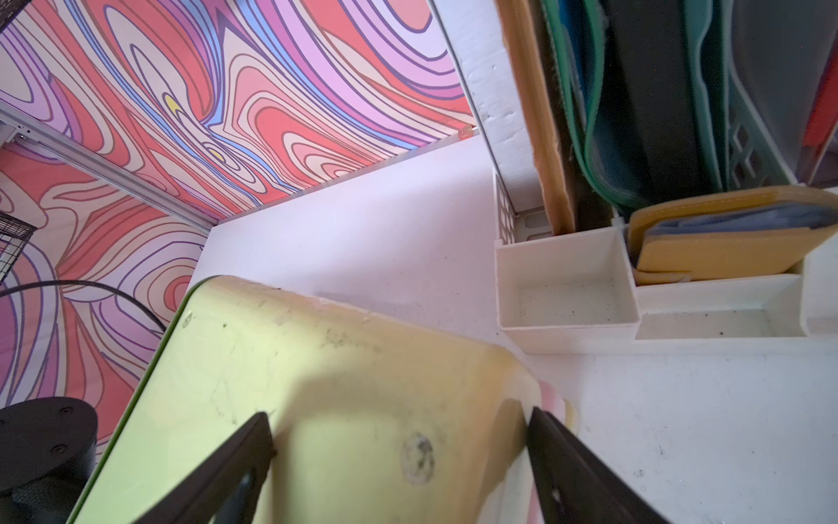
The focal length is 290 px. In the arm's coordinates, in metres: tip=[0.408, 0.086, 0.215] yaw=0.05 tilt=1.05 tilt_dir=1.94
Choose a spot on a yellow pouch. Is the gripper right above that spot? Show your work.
Yellow pouch: pixel (749, 253)
Spot straight below the gripper: (407, 429)
Gap right in the image ≈ 0.147 m
Gap up in the image ≈ 0.080 m
Image right, in the arm's axes = (cos(yaw), sin(yaw)) = (cos(0.05), sin(0.05)) = (0.999, 0.050)
Image up, in the arm's axes = (-sin(yaw), cos(yaw)) = (-0.050, 0.999)
Move = gap right * image right + gap up * image up = 0.147 * (0.999, 0.050) + 0.080 * (-0.050, 0.999) = (0.143, 0.087) m
Target = tip + move = (0.408, 0.086) + (0.143, 0.087) = (0.551, 0.173) m
Length of the move = sqrt(0.143^2 + 0.087^2) = 0.167 m
Lined up (within 0.02 m)? 0.167 >= 0.02, so no
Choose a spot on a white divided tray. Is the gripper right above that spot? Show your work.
White divided tray: pixel (708, 310)
Spot straight below the gripper: (407, 429)
Gap right in the image ≈ 0.147 m
Gap up in the image ≈ 0.075 m
Image right, in the arm's axes = (cos(yaw), sin(yaw)) = (cos(0.05), sin(0.05)) = (0.999, 0.050)
Image up, in the arm's axes = (-sin(yaw), cos(yaw)) = (-0.050, 0.999)
Move = gap right * image right + gap up * image up = 0.147 * (0.999, 0.050) + 0.075 * (-0.050, 0.999) = (0.143, 0.082) m
Target = tip + move = (0.408, 0.086) + (0.143, 0.082) = (0.551, 0.168) m
Length of the move = sqrt(0.143^2 + 0.082^2) = 0.165 m
Lined up (within 0.02 m)? 0.165 >= 0.02, so no
